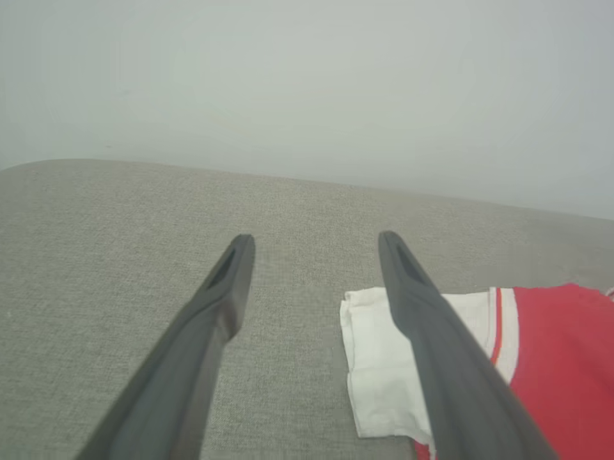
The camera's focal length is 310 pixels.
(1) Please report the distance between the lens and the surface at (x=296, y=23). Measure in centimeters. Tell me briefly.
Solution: The surface at (x=296, y=23) sits 47.1 cm from the camera.
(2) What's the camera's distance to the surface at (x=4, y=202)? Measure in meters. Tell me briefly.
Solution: The surface at (x=4, y=202) is at a depth of 0.339 m.
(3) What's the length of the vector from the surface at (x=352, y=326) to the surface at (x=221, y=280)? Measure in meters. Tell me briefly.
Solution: Going straight from the surface at (x=352, y=326) to the surface at (x=221, y=280) covers 0.168 m.
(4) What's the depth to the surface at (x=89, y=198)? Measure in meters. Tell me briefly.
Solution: Along the camera's viewing axis, the surface at (x=89, y=198) is 0.352 m out.
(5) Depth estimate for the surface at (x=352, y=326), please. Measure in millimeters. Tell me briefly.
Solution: The surface at (x=352, y=326) lies at roughly 234 mm from the camera.
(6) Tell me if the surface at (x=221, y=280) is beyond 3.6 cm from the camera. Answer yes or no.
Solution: yes
